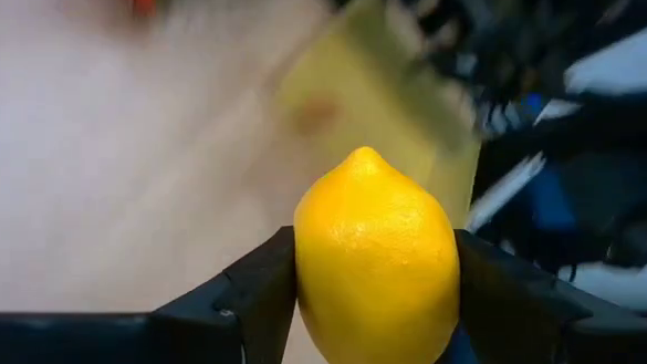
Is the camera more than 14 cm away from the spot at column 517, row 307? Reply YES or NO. NO
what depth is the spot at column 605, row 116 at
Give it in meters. 0.461 m
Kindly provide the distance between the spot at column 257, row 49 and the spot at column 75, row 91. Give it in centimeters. 17.0 cm
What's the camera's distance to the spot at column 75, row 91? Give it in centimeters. 23.8 cm
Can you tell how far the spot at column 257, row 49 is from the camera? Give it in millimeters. 357 mm
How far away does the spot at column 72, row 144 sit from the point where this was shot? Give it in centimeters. 22.7 cm
